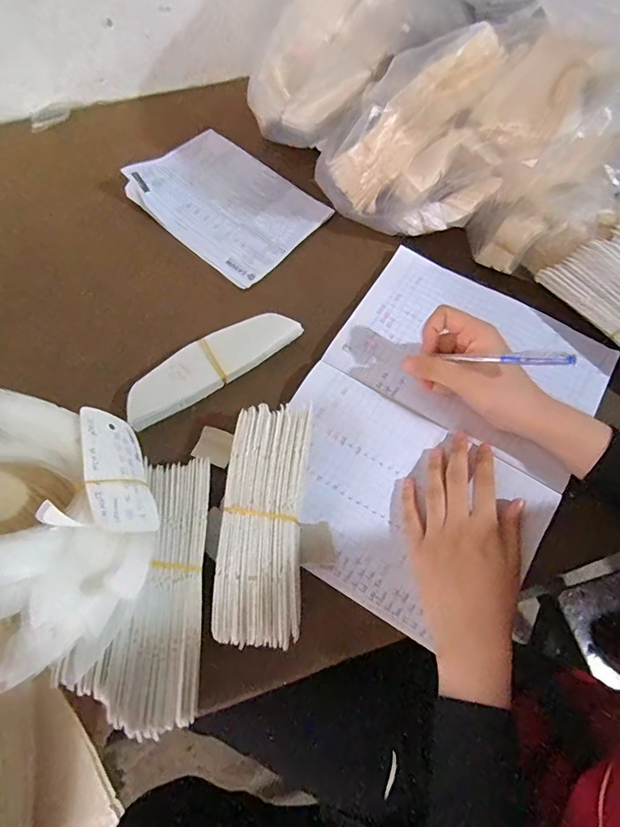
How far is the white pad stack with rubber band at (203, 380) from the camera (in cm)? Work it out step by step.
Edge pixels: (126, 422), (294, 320)
Real size ≈ 19.1 cm
Apparent size = √((294 − 126)² + (422 − 320)²) = 197 px
Focal length ≈ 470 px
Distance = focal length × real size ÷ apparent size = 470 × 19.1 ÷ 197 = 45.6 cm
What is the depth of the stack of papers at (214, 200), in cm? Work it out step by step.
Edge pixels: (130, 164), (270, 272)
Real size ≈ 20.4 cm
Apparent size = √((270 − 130)² + (272 − 164)²) = 177 px
Distance = focal length × real size ÷ apparent size = 470 × 20.4 ÷ 177 = 54.2 cm
